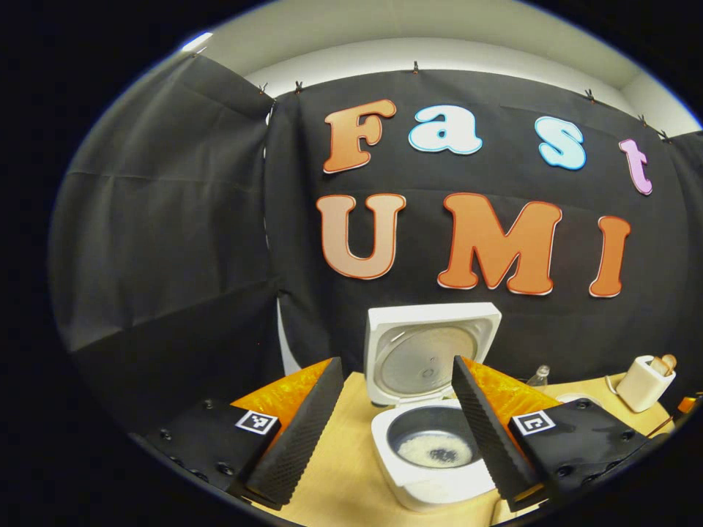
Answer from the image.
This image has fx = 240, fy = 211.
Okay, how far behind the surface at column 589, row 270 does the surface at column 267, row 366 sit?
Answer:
0.413 m
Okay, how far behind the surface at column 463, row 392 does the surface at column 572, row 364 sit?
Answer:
0.359 m
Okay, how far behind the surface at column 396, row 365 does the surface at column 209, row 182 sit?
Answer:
0.269 m
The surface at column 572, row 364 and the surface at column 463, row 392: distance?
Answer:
0.837 m
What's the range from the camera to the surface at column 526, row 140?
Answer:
0.478 m
